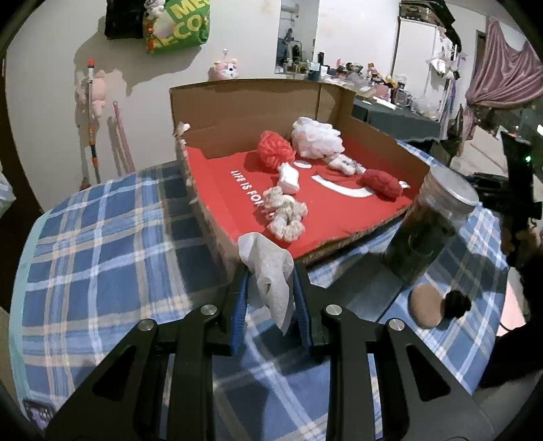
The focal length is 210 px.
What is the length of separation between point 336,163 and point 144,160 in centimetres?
113.1

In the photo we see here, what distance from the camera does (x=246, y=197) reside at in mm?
276

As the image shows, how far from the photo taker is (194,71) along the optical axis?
2.895ft

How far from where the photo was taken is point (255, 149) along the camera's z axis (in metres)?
0.381

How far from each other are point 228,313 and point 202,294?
0.111m

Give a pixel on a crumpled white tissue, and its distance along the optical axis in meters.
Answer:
(268, 271), 0.099 meters

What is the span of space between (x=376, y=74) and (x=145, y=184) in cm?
187.1

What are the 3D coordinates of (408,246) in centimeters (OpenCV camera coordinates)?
(13.1, 2.8, 16.6)

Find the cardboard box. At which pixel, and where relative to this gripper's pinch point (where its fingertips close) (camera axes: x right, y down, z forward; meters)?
(244, 102), offset (-0.041, -0.225, 0.180)

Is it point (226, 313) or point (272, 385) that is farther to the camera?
point (272, 385)

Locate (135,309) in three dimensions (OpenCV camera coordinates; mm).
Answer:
(-124, 86, 151)

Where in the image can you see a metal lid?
(454, 185)

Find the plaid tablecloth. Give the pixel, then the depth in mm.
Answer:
(102, 254), 187 mm

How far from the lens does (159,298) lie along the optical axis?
164 mm

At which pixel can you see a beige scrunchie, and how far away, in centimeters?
[285,214], 22.8 centimeters

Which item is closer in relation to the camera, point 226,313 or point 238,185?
point 226,313

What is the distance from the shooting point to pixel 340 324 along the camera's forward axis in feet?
0.220

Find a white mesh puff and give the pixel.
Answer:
(317, 137)

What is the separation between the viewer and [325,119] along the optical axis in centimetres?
41.0

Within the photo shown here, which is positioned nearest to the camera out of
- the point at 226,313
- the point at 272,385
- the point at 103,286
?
the point at 226,313

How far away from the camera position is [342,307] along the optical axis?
0.252 ft

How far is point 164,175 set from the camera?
309mm

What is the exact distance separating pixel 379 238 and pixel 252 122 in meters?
0.278
